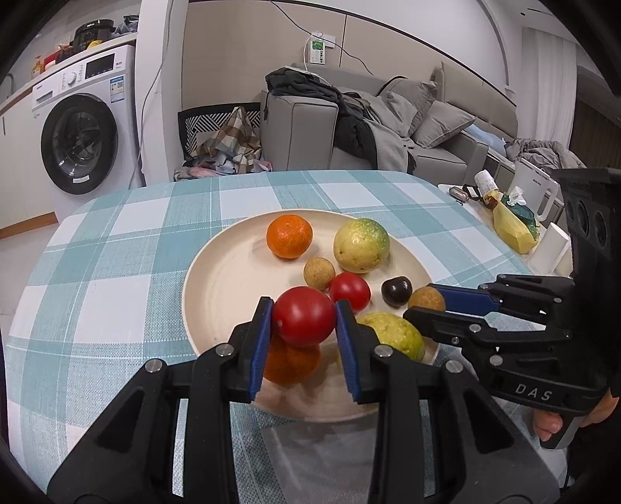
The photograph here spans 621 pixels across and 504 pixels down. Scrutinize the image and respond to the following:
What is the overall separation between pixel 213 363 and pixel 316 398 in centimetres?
8.3

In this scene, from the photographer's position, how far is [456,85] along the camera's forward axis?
1.388 metres

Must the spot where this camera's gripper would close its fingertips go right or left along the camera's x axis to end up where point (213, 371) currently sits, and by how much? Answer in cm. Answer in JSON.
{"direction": "left", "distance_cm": 2.9}

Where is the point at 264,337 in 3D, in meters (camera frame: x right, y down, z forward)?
(-0.016, 0.039, 0.093)

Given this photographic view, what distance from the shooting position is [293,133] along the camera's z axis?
31.80 inches

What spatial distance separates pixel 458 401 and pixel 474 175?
167.4 cm

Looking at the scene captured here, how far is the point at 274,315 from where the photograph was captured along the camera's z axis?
0.109 metres

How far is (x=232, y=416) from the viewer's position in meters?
0.110

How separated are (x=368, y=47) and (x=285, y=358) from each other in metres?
1.846

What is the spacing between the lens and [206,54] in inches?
39.33

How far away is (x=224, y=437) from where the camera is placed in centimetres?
4.3

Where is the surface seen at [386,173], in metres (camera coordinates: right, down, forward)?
(0.165, -0.137, 0.440)

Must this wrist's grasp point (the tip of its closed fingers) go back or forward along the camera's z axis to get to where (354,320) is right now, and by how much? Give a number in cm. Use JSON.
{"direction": "back", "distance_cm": 3.0}

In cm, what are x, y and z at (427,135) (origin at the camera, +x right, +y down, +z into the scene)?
(73.2, -63.4, 116.6)

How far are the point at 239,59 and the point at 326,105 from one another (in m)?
0.825

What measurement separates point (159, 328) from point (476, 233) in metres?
0.422

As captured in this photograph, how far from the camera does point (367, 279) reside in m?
0.208

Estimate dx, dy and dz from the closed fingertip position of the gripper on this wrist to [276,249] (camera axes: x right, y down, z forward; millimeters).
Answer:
(-23, -29, 72)

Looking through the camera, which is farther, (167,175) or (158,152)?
(167,175)

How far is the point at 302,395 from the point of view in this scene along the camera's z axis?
0.402ft

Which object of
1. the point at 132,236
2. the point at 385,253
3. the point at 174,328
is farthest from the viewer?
the point at 132,236

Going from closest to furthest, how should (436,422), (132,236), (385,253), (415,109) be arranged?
(436,422), (385,253), (132,236), (415,109)

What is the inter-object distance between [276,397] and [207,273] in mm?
109

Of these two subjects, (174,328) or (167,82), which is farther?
(167,82)

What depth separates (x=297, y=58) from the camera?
1.169 m

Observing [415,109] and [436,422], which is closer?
[436,422]

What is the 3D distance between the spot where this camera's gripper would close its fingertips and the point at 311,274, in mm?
51
